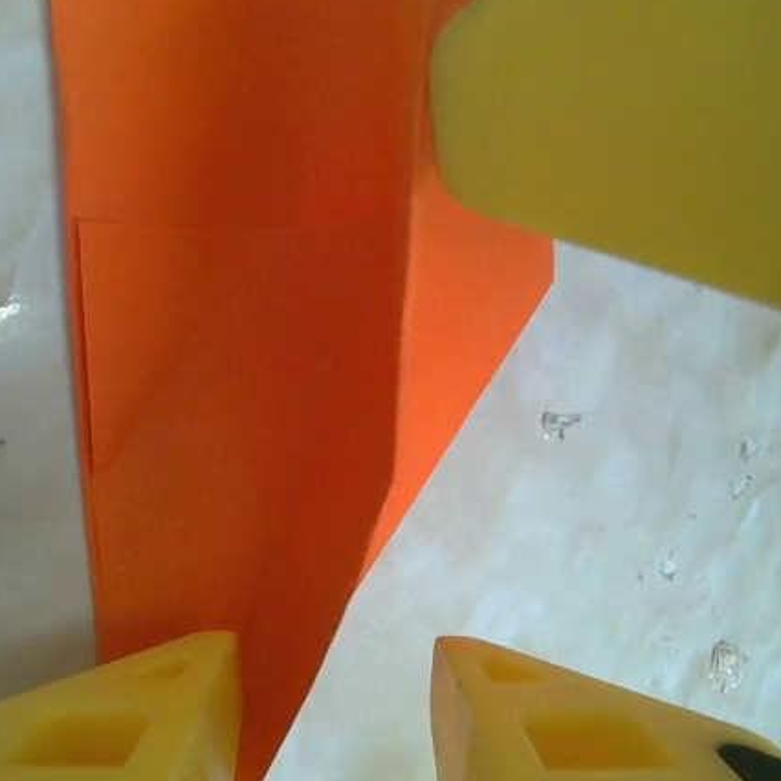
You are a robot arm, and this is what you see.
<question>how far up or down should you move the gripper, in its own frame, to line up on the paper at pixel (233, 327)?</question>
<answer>up: 40 millimeters</answer>
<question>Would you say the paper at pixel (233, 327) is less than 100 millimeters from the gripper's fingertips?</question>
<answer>yes</answer>
